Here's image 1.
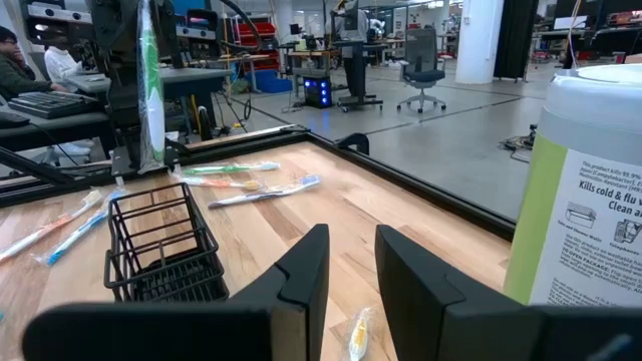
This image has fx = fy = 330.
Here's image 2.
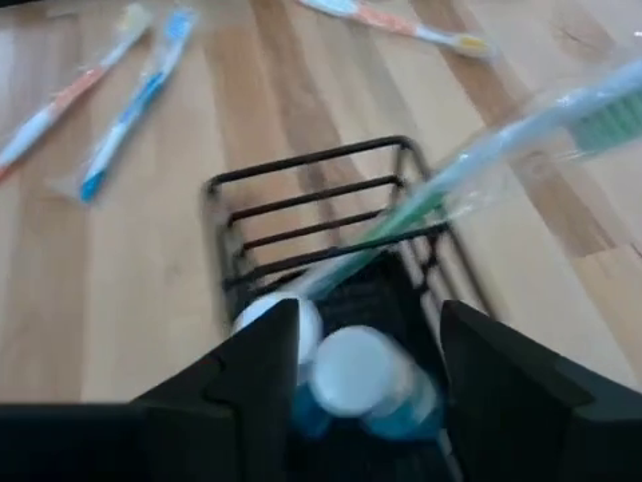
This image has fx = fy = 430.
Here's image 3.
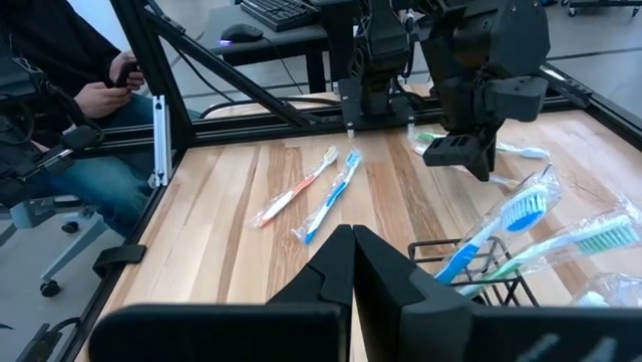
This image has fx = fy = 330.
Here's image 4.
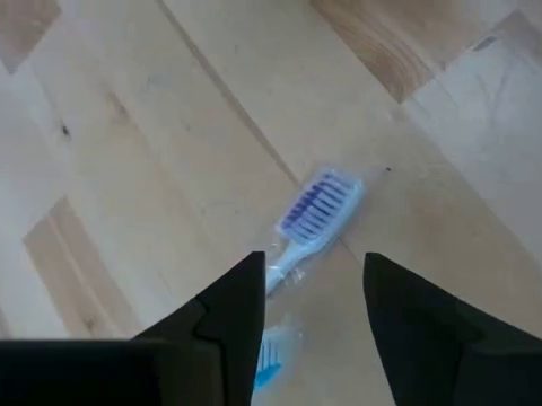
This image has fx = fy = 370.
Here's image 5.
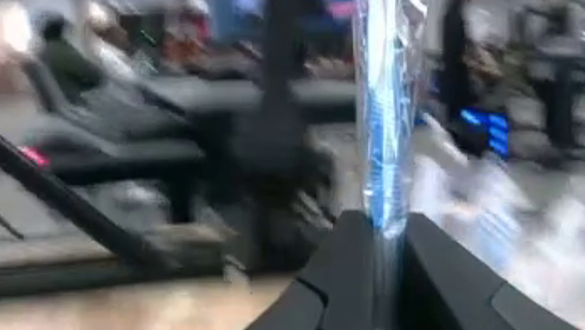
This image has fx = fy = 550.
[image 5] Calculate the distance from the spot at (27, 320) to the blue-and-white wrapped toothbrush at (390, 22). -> 1.7 feet
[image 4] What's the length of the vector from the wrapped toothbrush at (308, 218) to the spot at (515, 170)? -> 0.2 feet
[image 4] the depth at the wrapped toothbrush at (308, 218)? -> 0.4 feet
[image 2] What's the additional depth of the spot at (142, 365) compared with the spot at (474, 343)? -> 0.5 feet
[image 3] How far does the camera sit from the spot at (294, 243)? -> 1.3 feet
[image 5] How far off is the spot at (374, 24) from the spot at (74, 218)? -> 1.7 feet
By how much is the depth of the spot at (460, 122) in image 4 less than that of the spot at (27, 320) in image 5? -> 1.3 feet
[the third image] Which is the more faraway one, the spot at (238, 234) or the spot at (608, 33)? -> The spot at (608, 33)
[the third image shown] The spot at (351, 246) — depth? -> 0.3 feet
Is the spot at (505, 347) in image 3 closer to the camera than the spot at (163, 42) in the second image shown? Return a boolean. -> True
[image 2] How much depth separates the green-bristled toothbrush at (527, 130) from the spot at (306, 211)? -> 0.5 feet
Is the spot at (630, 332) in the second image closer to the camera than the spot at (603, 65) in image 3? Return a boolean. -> True
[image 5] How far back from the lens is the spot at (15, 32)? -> 14.1 feet
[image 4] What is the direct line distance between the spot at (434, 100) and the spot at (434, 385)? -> 0.3 feet
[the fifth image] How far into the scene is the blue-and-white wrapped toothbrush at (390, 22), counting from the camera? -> 0.3 feet
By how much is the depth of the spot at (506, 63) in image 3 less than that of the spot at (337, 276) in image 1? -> 0.2 feet
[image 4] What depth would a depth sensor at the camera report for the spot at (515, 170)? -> 0.4 feet
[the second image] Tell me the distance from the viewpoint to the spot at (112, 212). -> 0.9 feet
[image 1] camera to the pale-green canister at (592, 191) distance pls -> 0.5 feet
